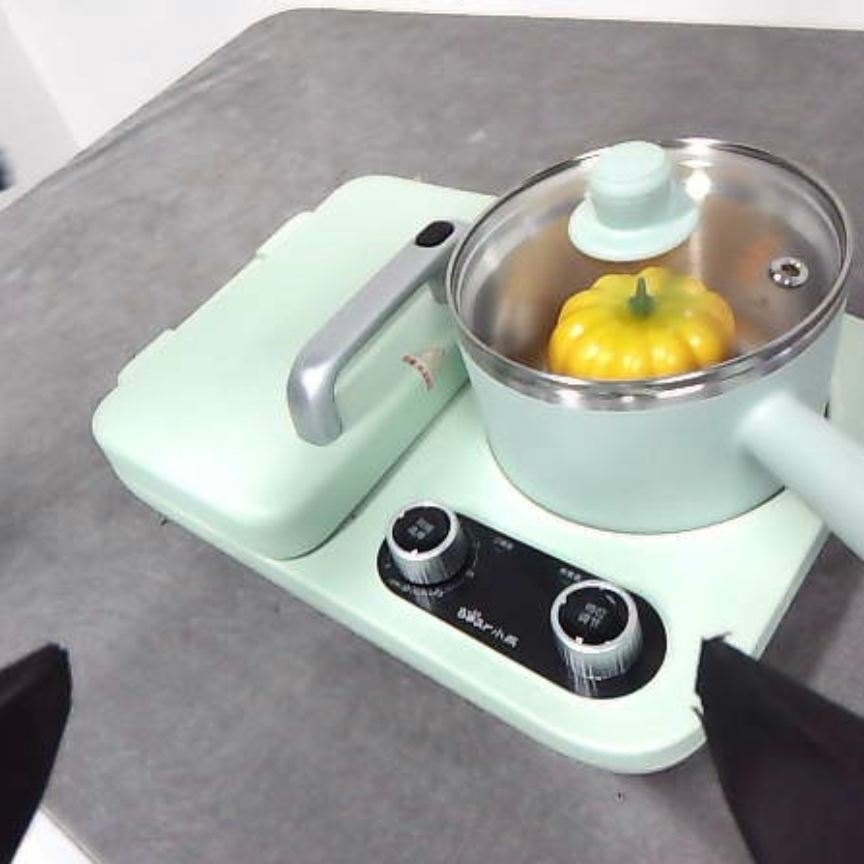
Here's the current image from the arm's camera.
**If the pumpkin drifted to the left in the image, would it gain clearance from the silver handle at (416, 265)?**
no

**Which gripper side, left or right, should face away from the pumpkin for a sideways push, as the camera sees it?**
left

